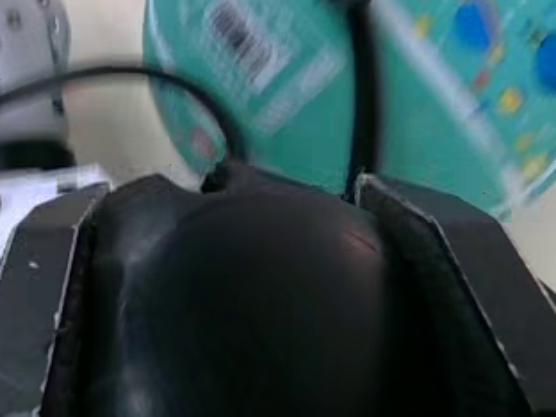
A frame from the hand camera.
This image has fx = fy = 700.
[request] Give me the range from the camera to the point at (458, 154). [inches] Just the number.
[reply] 9.2
[request] For my depth test, please say which of the point at (25, 41) and the point at (221, 310) is the farther object.
[reply] point at (25, 41)
[request] In this image, which is closer: the point at (327, 84) or the point at (211, 298)?
[reply] point at (211, 298)
[request] Estimate how far from the lens the point at (462, 364) is. [inches] Just the number.
[reply] 2.7
